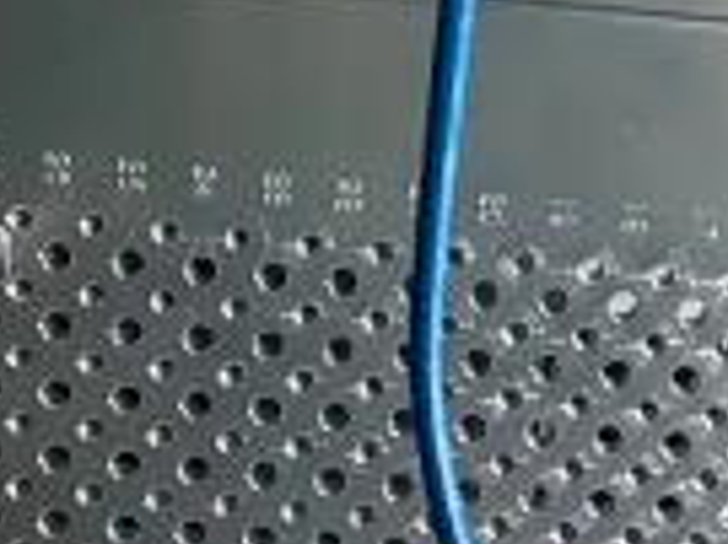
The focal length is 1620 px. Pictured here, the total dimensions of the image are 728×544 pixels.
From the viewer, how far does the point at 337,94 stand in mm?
449

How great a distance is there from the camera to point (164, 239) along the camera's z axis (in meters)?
0.46

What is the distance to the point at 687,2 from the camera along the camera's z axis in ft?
1.43

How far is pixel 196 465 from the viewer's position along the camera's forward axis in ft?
1.57

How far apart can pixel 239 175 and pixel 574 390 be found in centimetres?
11.2

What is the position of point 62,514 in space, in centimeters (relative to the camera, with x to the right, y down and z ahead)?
(-8.9, 7.2, 48.5)

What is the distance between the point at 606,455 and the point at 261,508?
102 millimetres

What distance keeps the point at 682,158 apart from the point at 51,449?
20.0cm

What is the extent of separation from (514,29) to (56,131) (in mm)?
128

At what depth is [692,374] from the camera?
1.518ft

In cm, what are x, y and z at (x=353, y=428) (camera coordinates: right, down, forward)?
(-0.3, 4.5, 46.9)

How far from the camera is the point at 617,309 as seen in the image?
1.503ft

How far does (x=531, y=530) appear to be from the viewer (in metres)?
0.47

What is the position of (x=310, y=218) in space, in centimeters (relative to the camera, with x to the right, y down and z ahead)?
(-1.5, -1.5, 45.7)

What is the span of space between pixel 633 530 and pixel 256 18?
0.597 ft

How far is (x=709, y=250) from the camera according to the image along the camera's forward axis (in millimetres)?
450

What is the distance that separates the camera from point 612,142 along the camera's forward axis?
1.462ft

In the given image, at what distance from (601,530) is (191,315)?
134 mm
